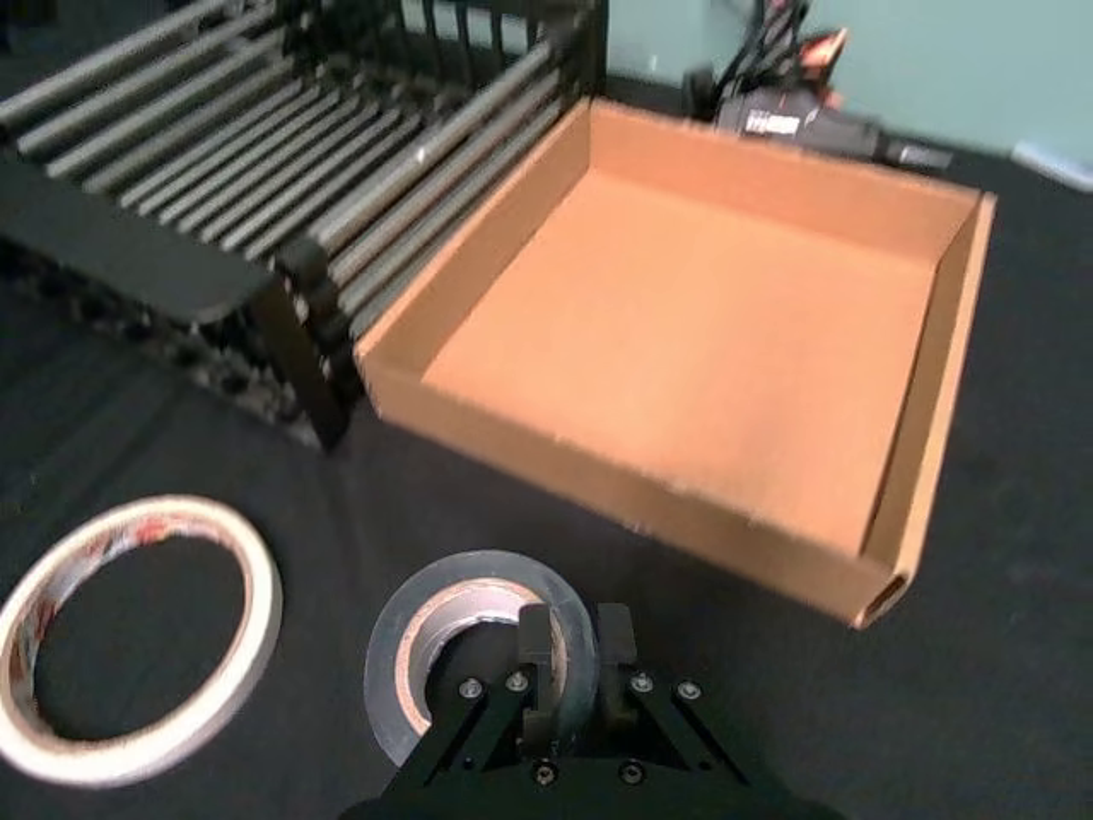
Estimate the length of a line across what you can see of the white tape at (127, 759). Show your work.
Physical span ≈ 9.6 cm
Edge pixels: (140, 501), (140, 779)
Span in the image = 779 - 501 = 278 px
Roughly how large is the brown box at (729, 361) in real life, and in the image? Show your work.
Physical span ≈ 20.2 cm
Edge pixels: (414, 283), (949, 417)
Span in the image = sqrt((949 - 414)^2 + (417 - 283)^2) = 552 px
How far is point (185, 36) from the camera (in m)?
0.366
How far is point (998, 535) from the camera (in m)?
0.239
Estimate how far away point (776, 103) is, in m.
0.361
